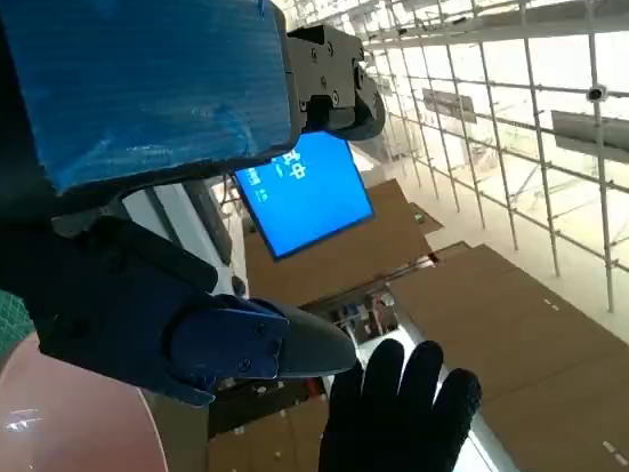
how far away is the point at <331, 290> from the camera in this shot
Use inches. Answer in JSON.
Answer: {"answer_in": 156.9}
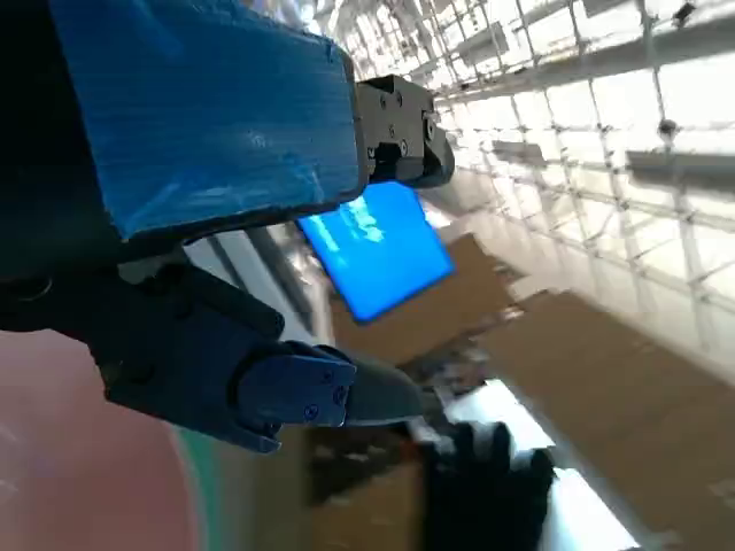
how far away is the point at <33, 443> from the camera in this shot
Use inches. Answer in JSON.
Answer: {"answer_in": 10.6}
